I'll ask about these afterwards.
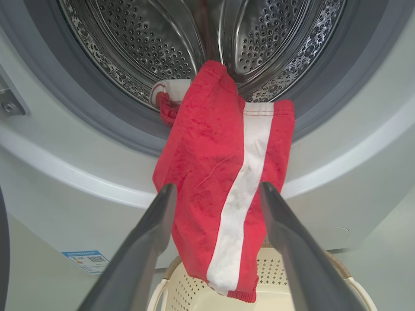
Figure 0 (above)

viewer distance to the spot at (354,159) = 9.9 inches.
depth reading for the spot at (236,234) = 8.9 inches.
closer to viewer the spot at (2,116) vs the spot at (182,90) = The spot at (2,116).
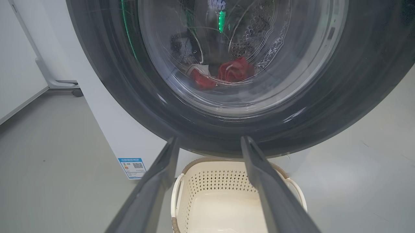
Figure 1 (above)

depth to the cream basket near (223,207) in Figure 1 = 18.8 inches.
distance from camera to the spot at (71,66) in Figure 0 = 8.0 inches.
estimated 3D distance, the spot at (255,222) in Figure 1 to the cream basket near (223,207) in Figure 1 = 3.8 inches.
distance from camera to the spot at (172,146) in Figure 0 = 8.6 inches.
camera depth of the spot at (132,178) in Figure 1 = 19.1 inches.
